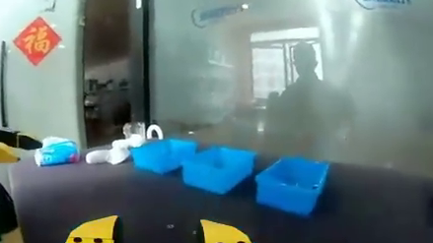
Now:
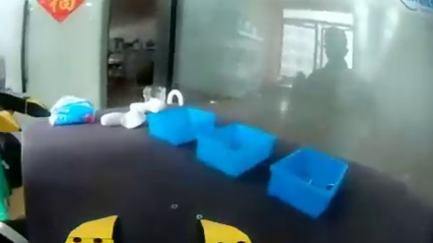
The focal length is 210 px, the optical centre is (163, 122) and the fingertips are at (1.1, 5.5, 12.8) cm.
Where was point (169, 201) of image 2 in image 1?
[164, 222]
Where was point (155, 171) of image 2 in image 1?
[145, 198]
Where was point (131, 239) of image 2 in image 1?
out of view
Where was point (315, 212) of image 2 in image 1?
[304, 210]
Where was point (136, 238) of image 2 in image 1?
out of view
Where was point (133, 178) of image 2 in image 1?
[126, 206]
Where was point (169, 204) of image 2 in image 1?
[164, 224]
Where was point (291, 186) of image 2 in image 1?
[278, 191]
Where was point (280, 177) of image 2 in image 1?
[266, 185]
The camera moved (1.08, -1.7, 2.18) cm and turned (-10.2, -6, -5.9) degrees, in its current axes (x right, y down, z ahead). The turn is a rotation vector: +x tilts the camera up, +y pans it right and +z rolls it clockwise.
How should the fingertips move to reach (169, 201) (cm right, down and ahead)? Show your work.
In image 1: (164, 222)
Lens distortion: too large to triangulate
Depth by eye ≈ 30.0 cm
Right of the camera ≈ 0.9 cm
Down from the camera ≈ 11.9 cm
From the fingertips = (right, down, depth) - fingertips = (0.9, 11.9, 30.0) - (1.1, 5.5, 12.8) = (-0.2, 6.4, 17.2) cm
If I closed now, would that point be between the fingertips? no
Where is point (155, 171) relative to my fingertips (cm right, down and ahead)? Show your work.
In image 1: (145, 198)
Lens distortion: too large to triangulate
Depth by eye ≈ 37.9 cm
Right of the camera ≈ -1.6 cm
Down from the camera ≈ 9.0 cm
From the fingertips = (right, down, depth) - fingertips = (-1.6, 9.0, 37.9) - (1.1, 5.5, 12.8) = (-2.7, 3.5, 25.1) cm
If I closed now, would that point be between the fingertips? no
